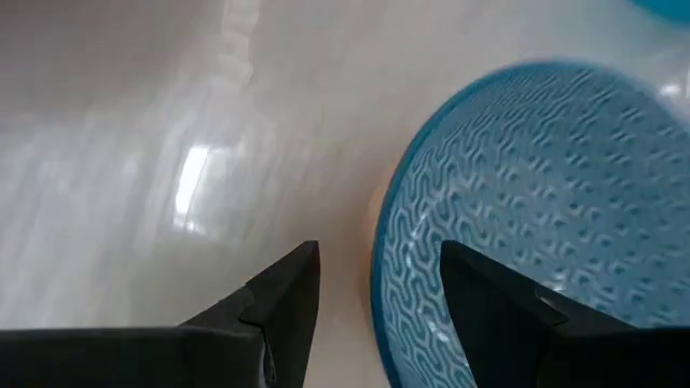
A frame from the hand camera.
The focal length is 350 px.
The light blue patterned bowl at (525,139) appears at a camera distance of 132 mm.
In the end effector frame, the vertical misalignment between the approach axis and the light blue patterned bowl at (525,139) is 31 mm up.
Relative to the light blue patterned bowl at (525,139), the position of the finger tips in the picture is lower.
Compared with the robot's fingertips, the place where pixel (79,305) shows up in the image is lower.
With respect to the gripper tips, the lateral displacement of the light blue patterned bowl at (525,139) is 57 mm to the right.
